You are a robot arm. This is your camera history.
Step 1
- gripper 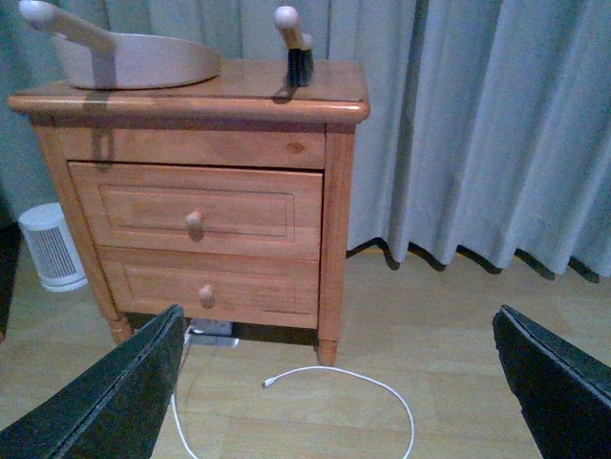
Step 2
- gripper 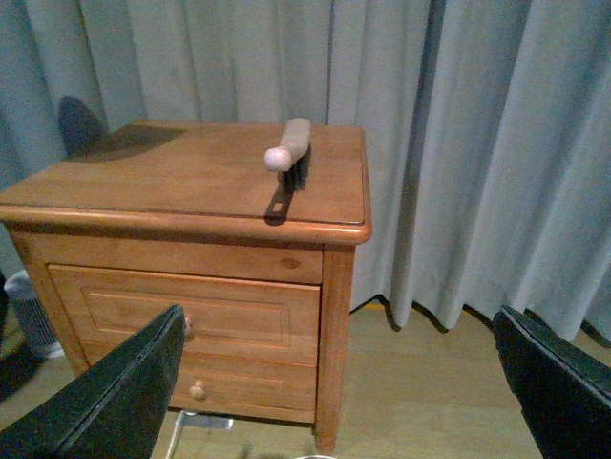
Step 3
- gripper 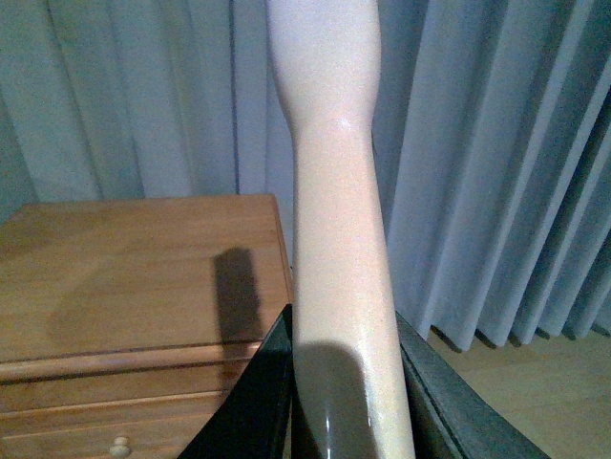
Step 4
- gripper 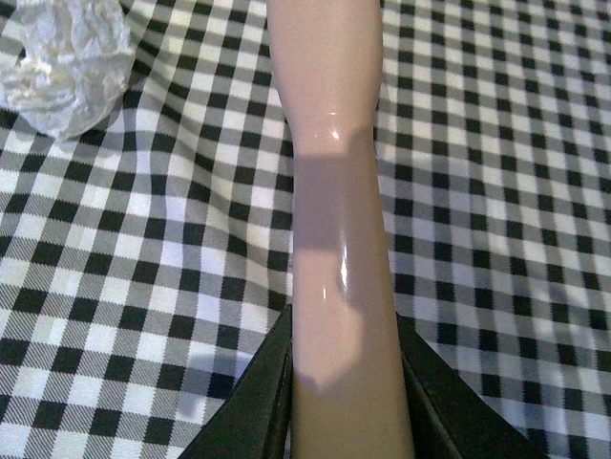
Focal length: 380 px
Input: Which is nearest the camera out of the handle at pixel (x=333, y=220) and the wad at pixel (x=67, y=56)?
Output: the handle
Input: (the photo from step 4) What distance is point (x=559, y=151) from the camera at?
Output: 9 in
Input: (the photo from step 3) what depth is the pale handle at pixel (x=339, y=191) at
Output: 4 in
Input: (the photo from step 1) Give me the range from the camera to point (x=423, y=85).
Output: 29 in
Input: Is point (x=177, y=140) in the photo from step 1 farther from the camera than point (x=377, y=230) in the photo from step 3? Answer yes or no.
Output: yes
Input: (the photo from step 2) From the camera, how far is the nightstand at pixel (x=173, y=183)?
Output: 20 in
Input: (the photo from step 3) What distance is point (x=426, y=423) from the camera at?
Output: 3 in
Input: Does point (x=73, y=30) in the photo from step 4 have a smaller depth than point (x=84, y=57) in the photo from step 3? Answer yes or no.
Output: yes
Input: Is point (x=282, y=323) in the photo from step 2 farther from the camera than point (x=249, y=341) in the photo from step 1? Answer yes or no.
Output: no
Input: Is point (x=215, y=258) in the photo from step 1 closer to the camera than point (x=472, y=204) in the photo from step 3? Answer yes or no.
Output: yes
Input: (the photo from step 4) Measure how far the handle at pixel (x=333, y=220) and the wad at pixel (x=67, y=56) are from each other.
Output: 6 in
